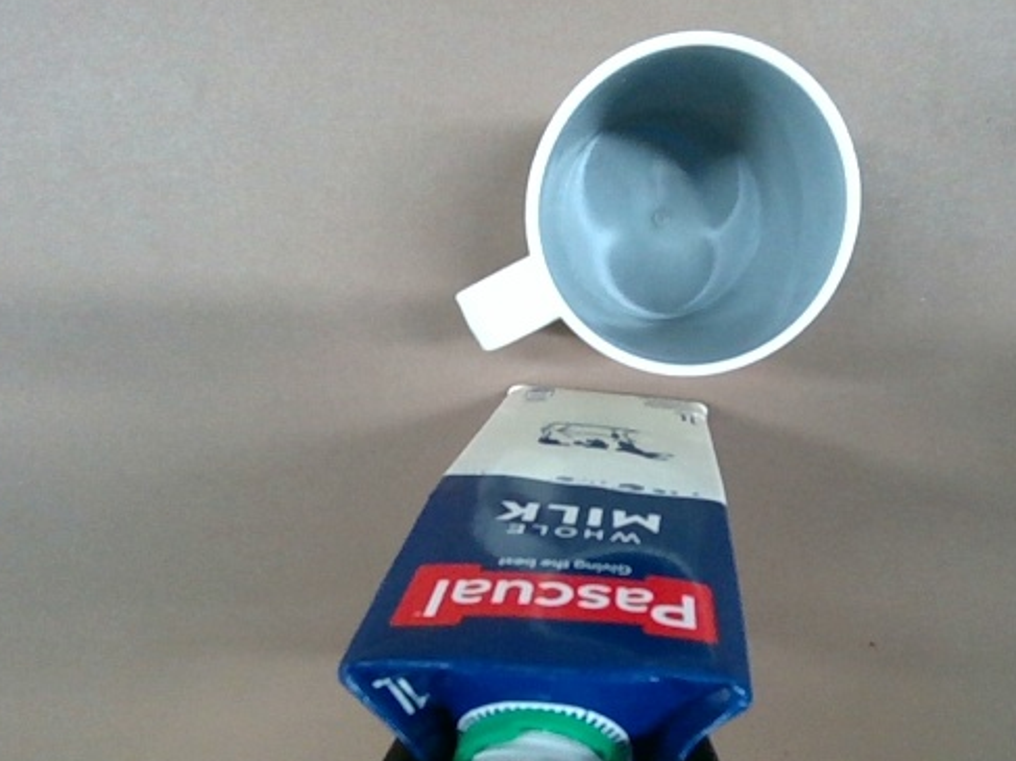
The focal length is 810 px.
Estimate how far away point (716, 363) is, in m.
0.208
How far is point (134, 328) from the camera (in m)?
0.292
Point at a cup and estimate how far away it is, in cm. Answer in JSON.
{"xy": [693, 201], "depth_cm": 28.6}
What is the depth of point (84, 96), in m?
0.271
